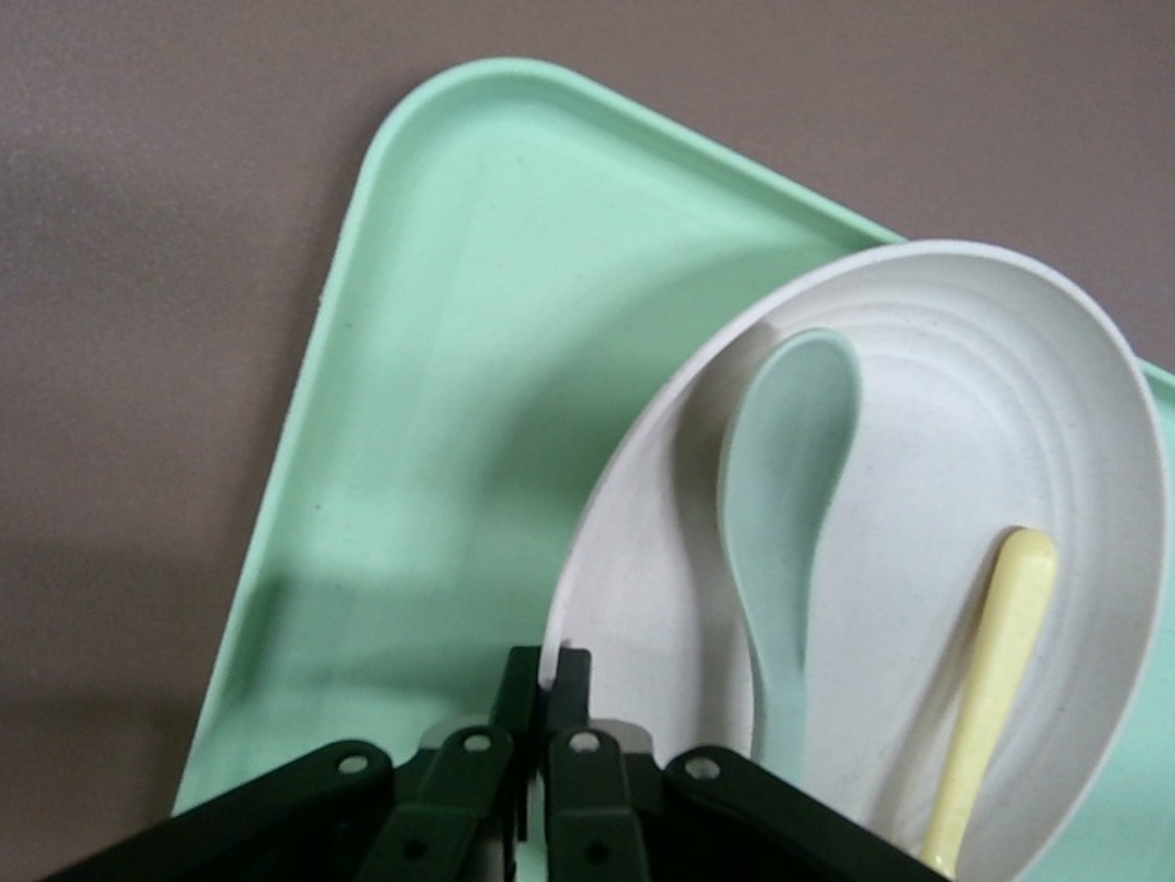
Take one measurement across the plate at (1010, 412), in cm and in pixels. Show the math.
True size ~ 13.3 cm
Edge pixels: (806, 737), (998, 248)
Size in pixels = sqrt((998 - 806)**2 + (737 - 248)**2) = 525 px
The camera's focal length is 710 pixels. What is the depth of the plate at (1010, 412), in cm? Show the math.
Depth = focal length * true size / size in pixels = 710 * 13.3 / 525 = 18.0 cm
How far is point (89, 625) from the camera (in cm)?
15.0
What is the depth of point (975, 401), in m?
0.19
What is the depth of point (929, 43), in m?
0.19
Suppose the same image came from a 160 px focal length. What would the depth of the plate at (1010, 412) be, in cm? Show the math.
Depth = focal length * true size / size in pixels = 160 * 13.3 / 525 = 4.1 cm
